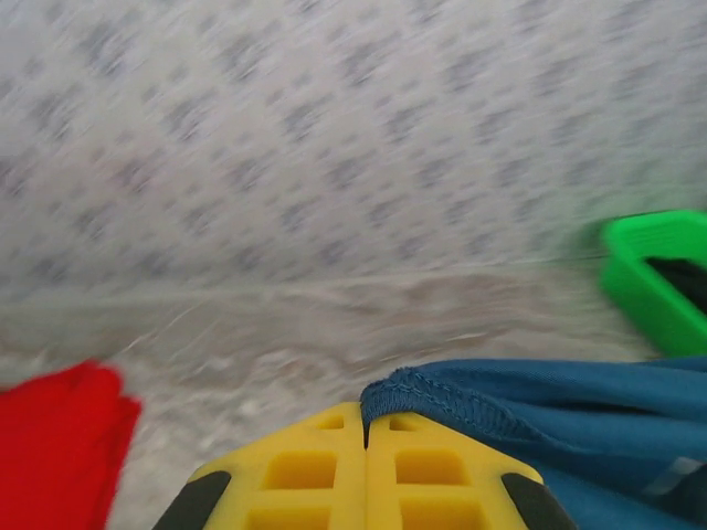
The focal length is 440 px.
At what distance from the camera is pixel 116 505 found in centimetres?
38.4

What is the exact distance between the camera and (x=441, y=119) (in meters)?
0.502

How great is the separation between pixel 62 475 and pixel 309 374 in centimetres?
24.7

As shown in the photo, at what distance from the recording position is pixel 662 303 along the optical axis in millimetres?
574

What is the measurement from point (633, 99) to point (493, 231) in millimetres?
244

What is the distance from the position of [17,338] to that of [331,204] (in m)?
0.393

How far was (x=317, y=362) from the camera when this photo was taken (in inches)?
20.55

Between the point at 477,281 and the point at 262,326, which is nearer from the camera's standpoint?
the point at 262,326

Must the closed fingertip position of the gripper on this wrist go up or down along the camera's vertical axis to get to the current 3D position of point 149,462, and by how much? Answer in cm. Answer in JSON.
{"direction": "down", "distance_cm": 15.4}

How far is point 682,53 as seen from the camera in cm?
51.5

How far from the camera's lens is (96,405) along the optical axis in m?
0.399

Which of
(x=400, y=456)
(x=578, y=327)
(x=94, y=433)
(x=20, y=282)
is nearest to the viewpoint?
(x=400, y=456)

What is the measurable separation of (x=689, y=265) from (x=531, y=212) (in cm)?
27.5

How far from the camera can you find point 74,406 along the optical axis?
0.393 m

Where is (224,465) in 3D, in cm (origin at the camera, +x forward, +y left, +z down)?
(6.6, 2.0, 3.0)

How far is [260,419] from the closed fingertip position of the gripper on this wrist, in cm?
40.5

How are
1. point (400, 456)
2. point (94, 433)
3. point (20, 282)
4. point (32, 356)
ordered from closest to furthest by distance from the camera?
point (400, 456)
point (94, 433)
point (32, 356)
point (20, 282)

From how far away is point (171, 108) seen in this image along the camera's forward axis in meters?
0.419

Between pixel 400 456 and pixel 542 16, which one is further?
pixel 542 16

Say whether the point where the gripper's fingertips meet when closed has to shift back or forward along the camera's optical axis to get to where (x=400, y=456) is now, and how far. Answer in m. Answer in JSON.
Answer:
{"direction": "back", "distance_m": 0.023}

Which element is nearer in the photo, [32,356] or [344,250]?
[32,356]

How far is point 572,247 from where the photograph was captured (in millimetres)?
741

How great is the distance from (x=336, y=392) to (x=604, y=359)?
375 millimetres

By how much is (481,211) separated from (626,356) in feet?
0.940

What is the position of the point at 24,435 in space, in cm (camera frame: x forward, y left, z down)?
(37.2, 29.0, 14.8)

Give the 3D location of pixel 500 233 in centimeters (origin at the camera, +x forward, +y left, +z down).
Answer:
(66.9, -21.9, -5.0)

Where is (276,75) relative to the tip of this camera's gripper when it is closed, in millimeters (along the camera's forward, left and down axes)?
(329, 82, -221)
